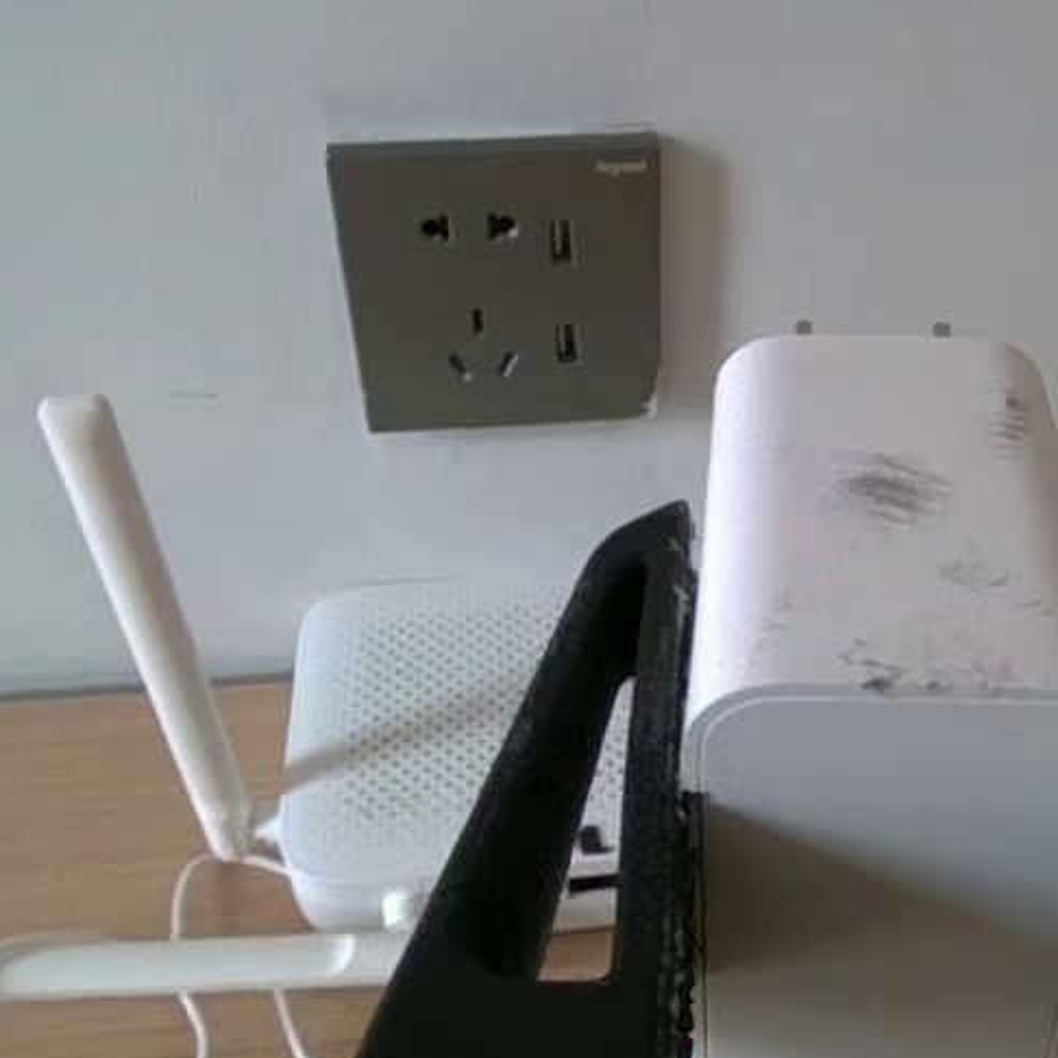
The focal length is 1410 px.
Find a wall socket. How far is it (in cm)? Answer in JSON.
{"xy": [497, 229], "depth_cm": 37.3}
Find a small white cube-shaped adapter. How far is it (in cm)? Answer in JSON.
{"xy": [913, 730], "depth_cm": 9.2}
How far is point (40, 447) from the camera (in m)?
0.407
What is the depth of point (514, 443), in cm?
42.2
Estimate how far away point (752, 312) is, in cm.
40.4
